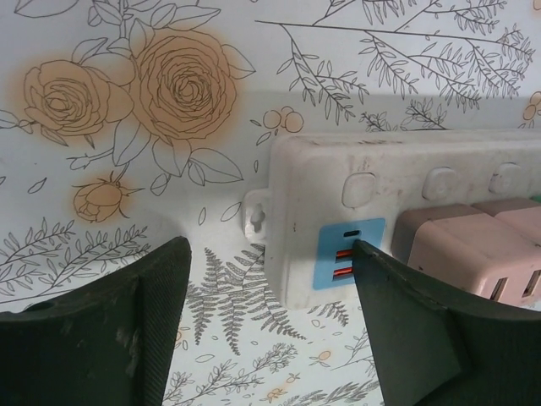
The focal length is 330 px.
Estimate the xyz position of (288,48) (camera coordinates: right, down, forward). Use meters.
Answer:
(0.009, -0.063, 0.134)

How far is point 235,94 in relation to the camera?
0.443ft

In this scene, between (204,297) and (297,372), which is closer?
(204,297)

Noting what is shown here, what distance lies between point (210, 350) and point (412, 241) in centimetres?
12.6

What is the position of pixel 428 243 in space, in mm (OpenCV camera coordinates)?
(64, 16, 131)

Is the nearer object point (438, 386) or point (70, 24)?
point (438, 386)

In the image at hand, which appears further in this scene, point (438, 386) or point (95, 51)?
point (95, 51)

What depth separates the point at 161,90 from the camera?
125 millimetres

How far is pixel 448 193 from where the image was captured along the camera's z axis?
0.150 meters

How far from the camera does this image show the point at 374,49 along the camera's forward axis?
0.480ft

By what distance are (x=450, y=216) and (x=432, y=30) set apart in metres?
0.086

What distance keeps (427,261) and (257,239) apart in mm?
77

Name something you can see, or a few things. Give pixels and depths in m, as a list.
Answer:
- blue label (348, 254): 0.148 m
- pink plug (456, 249): 0.121 m

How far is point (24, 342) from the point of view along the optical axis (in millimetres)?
52

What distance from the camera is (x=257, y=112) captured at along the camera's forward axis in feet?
0.463

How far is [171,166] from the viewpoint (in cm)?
13.8

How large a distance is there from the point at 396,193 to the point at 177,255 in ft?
0.310

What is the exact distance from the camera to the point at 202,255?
16.1 centimetres
